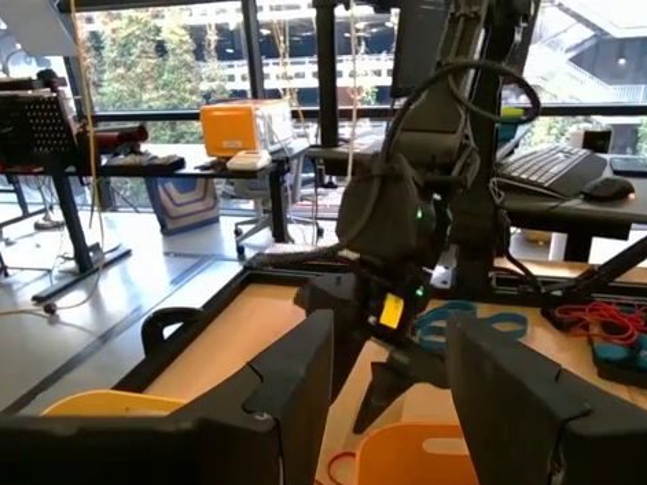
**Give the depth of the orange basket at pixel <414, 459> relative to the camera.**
Close to 33 cm.

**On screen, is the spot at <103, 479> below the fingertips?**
Yes.

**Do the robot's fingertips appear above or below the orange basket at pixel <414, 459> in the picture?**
The robot's fingertips appear above the orange basket at pixel <414, 459> in the picture.

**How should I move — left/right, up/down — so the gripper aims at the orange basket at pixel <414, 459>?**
4 cm to the right and 21 cm down.

